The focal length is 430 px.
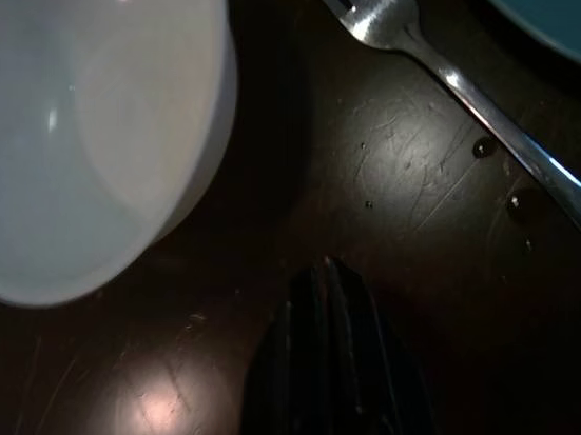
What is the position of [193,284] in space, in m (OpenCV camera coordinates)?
(-0.035, 0.024, 0.153)

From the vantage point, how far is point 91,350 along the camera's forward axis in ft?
0.568

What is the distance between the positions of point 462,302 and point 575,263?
2.9cm

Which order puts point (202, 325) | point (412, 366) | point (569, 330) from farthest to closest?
point (202, 325) → point (569, 330) → point (412, 366)

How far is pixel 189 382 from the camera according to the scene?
0.497 feet

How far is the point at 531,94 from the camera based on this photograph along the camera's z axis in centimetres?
11.6

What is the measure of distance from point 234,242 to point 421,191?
0.210 ft

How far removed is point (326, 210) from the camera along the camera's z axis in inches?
5.31

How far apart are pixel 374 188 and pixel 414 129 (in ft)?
0.068

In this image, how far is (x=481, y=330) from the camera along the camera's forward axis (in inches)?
4.56

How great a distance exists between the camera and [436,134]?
0.404ft

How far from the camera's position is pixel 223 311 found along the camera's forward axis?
0.147m

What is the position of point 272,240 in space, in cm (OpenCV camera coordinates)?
(-0.6, 0.8, 14.1)

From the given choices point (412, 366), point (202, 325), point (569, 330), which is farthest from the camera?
point (202, 325)

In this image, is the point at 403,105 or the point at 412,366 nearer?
the point at 412,366

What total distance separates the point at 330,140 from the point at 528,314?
0.075 m

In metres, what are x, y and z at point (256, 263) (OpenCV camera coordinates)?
(-0.011, 0.016, 0.143)

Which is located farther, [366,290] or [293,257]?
[293,257]

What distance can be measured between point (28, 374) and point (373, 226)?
0.171 meters

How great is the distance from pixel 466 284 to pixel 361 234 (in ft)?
0.107

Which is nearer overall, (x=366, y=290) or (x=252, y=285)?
(x=366, y=290)

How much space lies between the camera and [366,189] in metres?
0.130

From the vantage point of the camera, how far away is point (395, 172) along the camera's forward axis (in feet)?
0.417
